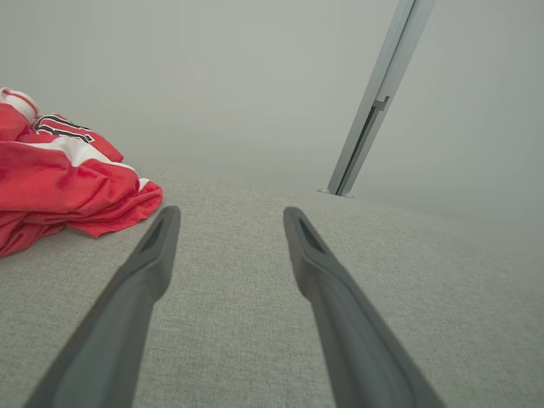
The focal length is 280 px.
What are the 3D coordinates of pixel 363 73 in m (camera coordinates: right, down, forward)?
(0.204, -0.291, 0.633)

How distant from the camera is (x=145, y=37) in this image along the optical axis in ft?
1.888

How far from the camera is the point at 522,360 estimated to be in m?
0.249

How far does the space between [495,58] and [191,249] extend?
2.495ft

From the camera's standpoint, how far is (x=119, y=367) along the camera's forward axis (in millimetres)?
55

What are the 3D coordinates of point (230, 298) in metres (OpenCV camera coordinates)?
(-0.034, 0.077, 0.225)

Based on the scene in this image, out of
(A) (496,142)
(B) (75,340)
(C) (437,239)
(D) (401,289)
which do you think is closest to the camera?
(B) (75,340)

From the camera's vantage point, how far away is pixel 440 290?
299 millimetres

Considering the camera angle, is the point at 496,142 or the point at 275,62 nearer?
the point at 275,62

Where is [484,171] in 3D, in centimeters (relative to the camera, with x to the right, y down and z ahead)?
(54.6, -8.3, 75.8)

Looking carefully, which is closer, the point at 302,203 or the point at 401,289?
the point at 401,289

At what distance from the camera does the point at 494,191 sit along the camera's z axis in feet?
2.582

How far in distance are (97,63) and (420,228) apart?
0.742 m

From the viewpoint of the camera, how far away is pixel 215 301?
0.722 ft

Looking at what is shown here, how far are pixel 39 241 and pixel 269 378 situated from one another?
8.85 inches

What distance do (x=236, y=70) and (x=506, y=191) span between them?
2.547 ft

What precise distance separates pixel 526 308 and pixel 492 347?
0.325 feet

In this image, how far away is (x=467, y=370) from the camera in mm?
226

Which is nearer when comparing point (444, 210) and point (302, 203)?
point (302, 203)

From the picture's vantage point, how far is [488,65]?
62.9cm

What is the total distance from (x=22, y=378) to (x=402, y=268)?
336 mm

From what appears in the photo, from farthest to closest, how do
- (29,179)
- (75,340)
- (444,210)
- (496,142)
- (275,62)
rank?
(444,210) > (496,142) > (275,62) > (29,179) > (75,340)

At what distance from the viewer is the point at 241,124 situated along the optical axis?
0.681m
